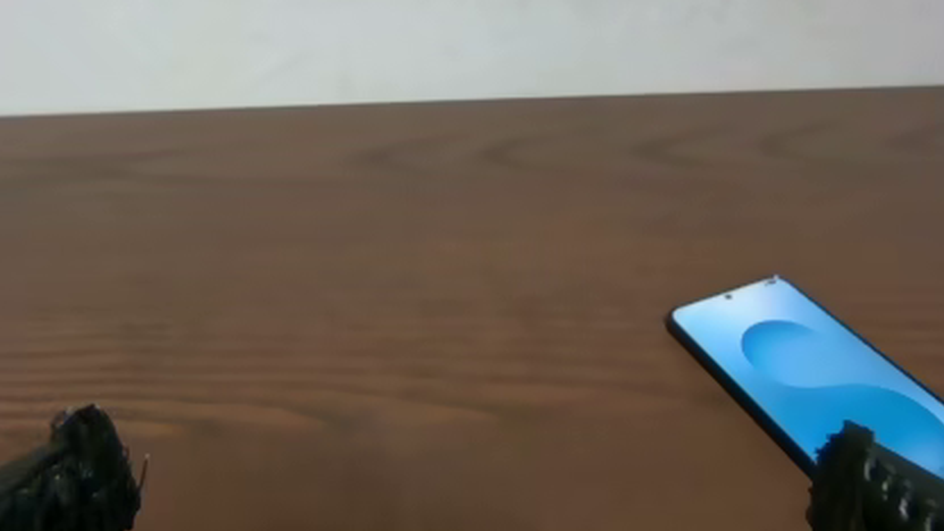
<question>Tell me the along-axis distance from the gripper's tips to the phone.
a) 74 cm
b) 20 cm
c) 38 cm
d) 141 cm</question>
<answer>b)</answer>
<question>The phone right of the gripper?
a) No
b) Yes</question>
<answer>b)</answer>
